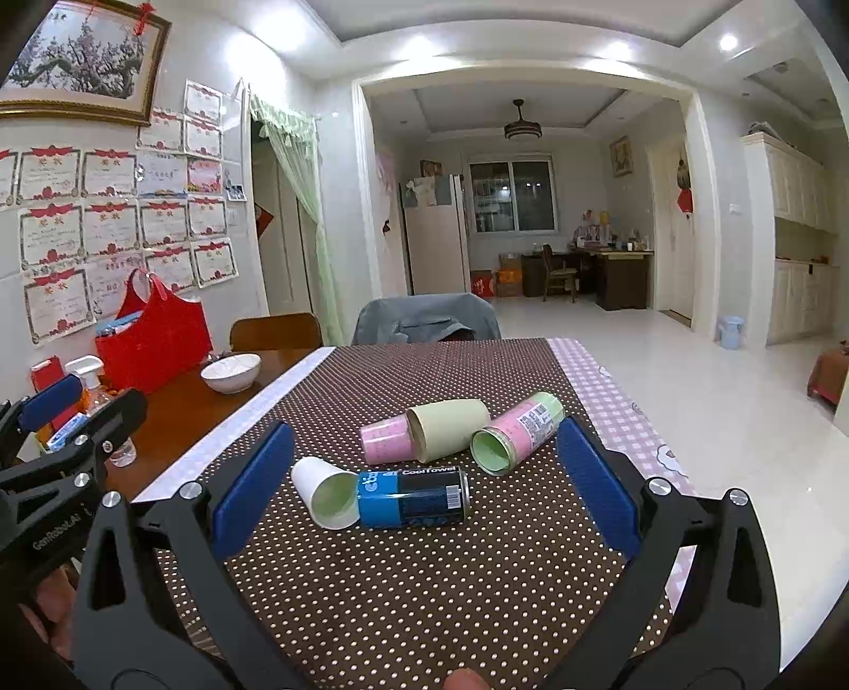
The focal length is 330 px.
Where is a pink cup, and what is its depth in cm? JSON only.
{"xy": [386, 439], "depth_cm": 41.0}
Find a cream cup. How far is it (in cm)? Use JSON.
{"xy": [451, 428], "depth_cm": 41.1}
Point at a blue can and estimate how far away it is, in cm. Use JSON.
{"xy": [414, 498], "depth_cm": 29.3}
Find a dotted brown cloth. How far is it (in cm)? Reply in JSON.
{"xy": [425, 584], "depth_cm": 23.6}
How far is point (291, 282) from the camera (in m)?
2.444
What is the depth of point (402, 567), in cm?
25.9
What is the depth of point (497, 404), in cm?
55.7
